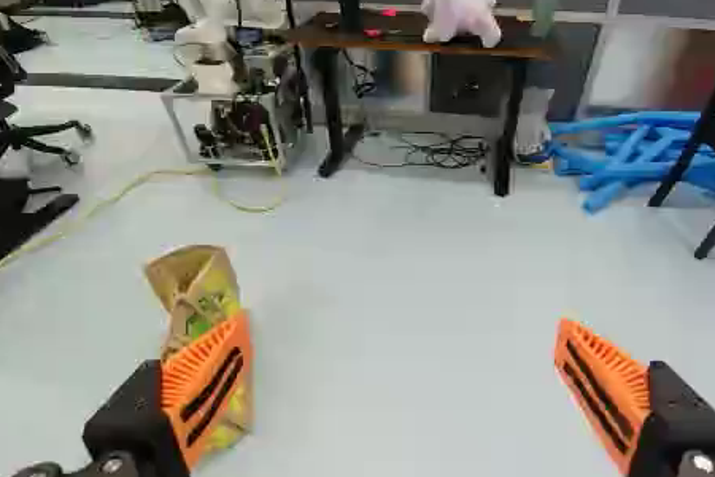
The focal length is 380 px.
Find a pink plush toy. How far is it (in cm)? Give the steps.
Position in the image: (455, 13)
Opposite edges: (421, 10), (492, 16)
Size in pixels = √((492 - 421)² + (16 - 10)²) = 71 px
True size ≈ 26.2 cm
Distance = focal length × true size / size in pixels = 380 × 26.2 / 71 = 140.2 cm
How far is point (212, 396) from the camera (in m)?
0.141
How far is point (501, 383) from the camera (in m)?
1.092
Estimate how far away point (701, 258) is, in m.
1.486
